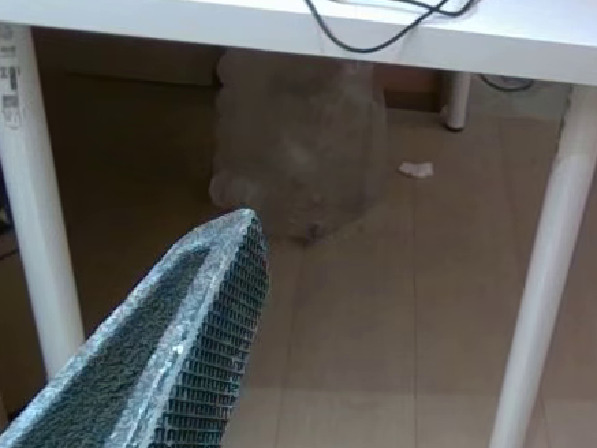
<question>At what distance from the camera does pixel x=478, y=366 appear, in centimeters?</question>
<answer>Roughly 135.4 centimeters from the viewpoint.</answer>
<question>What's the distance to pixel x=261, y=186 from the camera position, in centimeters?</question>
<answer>Looks like 155.2 centimeters.</answer>
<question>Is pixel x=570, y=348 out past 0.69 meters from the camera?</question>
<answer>Yes.</answer>
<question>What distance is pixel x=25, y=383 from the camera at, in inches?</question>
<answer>About 49.4 inches.</answer>
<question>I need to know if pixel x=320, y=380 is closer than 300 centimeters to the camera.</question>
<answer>Yes.</answer>
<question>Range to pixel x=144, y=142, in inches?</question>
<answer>Depth: 72.9 inches.</answer>
